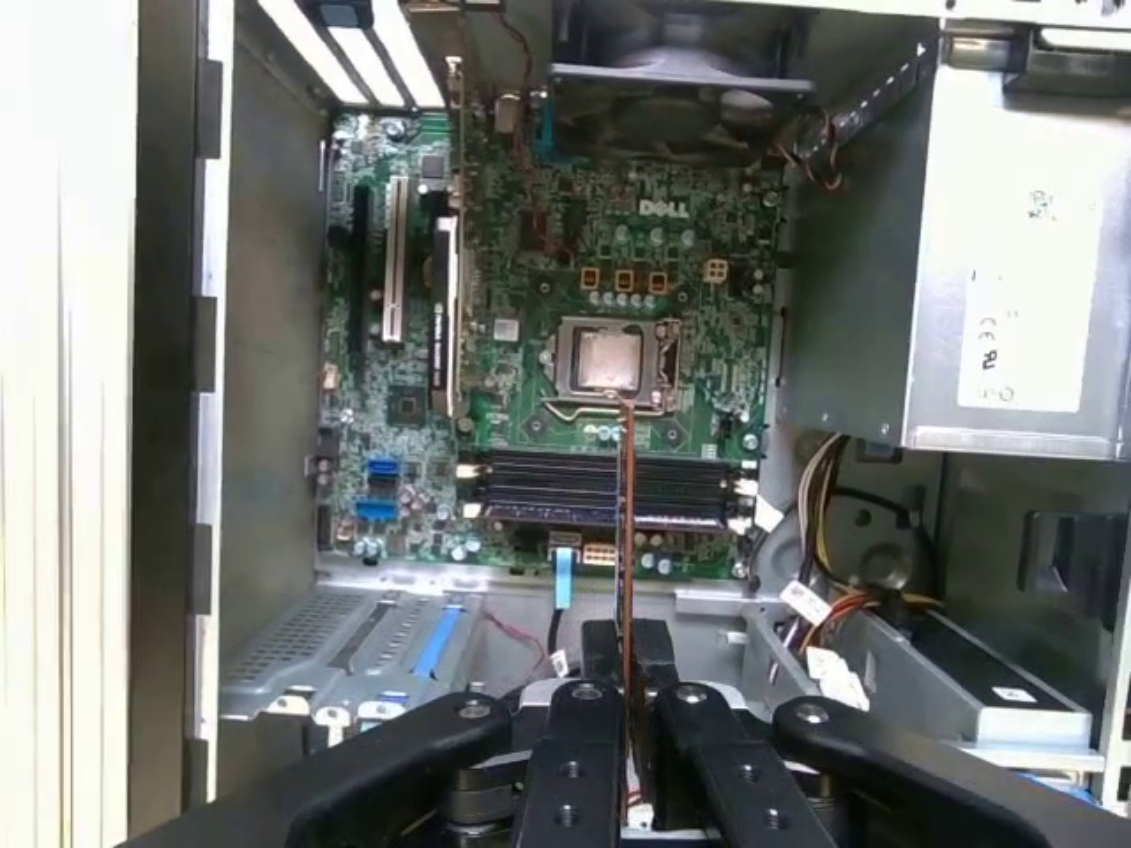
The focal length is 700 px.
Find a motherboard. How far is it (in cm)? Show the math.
Pixel: (520, 292)
Endpoints: (324, 328), (767, 358)
Size in the image = sqrt((767 - 324)^2 + (358 - 328)^2) = 444 px
Physical size ≈ 24.2 cm
Depth = focal length * physical size / size in the image = 700 * 24.2 / 444 = 38.2 cm
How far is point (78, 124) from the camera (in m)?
0.219
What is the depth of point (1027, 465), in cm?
30.7
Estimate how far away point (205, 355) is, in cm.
23.1
